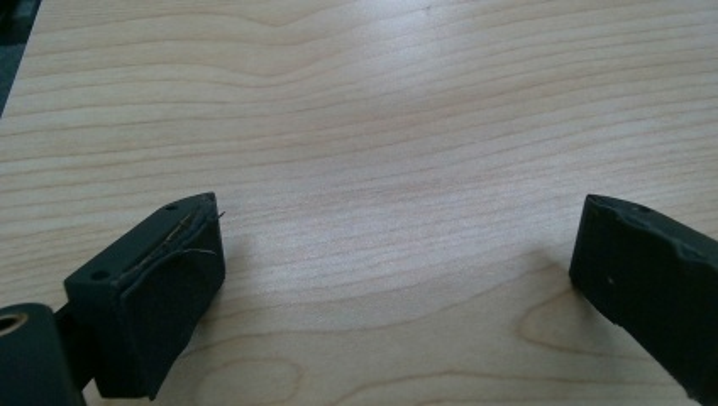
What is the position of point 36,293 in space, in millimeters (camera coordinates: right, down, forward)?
(-84, 24, 95)

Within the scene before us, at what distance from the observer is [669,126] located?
0.117 meters

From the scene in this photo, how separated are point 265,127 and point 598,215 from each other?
94mm

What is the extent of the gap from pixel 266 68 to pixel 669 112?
0.135 meters

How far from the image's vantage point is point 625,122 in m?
0.117

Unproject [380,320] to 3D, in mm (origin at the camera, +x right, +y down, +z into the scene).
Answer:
(6, 30, 92)

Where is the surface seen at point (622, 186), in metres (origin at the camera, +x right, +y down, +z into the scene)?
(0.078, -0.005, 0.107)

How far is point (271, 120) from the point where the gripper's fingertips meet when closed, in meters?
0.051

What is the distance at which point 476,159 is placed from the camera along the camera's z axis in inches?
4.39

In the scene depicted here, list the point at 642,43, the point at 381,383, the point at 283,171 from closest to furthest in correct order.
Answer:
the point at 381,383
the point at 283,171
the point at 642,43

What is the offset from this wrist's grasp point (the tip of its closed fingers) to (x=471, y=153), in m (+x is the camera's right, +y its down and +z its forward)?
(0.024, -0.022, 0.000)

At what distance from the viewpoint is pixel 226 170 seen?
111 mm

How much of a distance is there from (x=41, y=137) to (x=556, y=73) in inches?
6.77

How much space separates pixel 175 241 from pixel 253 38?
96 millimetres

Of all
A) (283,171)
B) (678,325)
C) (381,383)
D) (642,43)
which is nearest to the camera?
(678,325)

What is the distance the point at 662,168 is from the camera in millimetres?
110

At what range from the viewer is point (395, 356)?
8.9 centimetres

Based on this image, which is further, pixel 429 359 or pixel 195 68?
pixel 195 68

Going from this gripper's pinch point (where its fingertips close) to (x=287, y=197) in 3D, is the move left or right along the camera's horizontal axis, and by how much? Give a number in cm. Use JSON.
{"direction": "left", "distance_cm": 3.1}

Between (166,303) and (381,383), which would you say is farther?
(381,383)

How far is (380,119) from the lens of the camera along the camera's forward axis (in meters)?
0.118

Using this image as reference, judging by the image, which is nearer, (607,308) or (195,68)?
(607,308)

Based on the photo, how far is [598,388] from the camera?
3.36 inches

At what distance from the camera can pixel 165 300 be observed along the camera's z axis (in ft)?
0.206

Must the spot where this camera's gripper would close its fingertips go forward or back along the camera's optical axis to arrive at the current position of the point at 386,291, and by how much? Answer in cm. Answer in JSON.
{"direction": "back", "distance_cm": 1.7}

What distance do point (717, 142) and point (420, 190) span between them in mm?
95

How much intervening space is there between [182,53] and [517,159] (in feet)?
0.396
